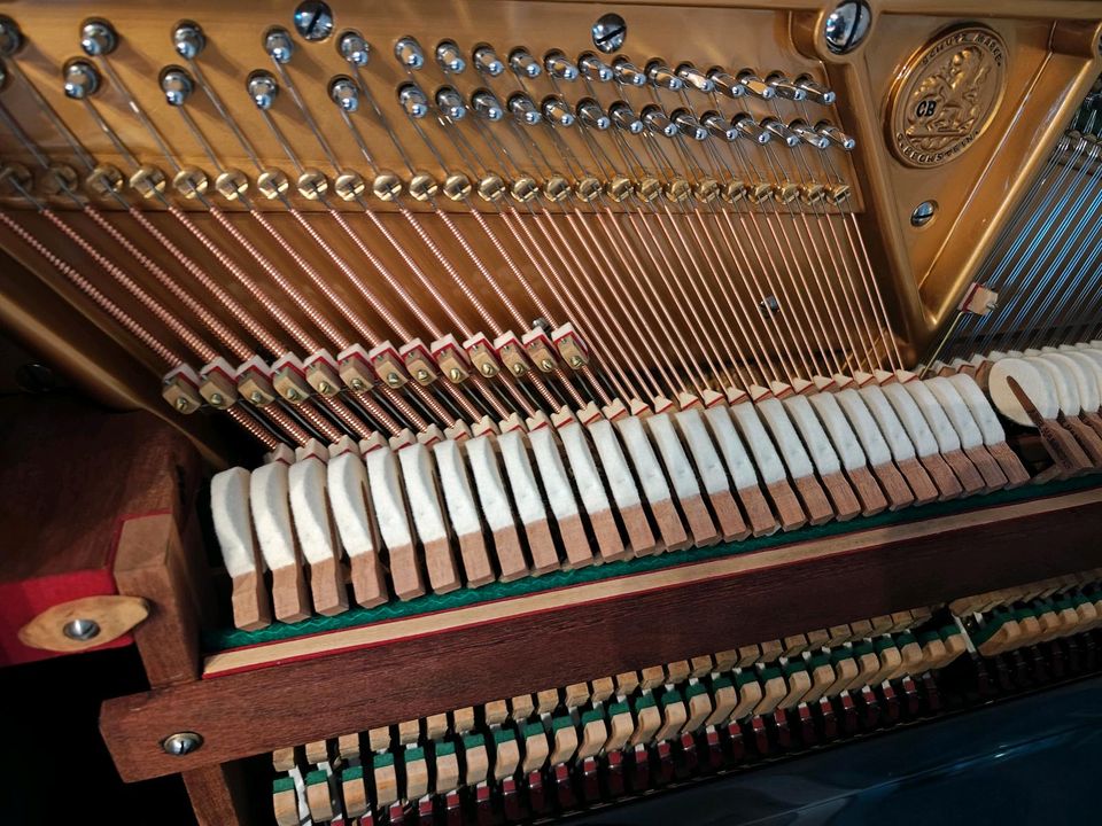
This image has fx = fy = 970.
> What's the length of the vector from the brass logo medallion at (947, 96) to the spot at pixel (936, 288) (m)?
That's roughly 0.114 m.
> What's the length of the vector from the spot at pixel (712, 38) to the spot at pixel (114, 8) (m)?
That's roughly 0.247 m.
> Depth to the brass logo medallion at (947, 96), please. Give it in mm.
Estimated at 482 mm.
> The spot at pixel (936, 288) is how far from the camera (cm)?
I'd say 55.3 cm.
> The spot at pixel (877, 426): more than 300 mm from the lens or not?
Yes.
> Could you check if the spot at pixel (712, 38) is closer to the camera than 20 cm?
No.
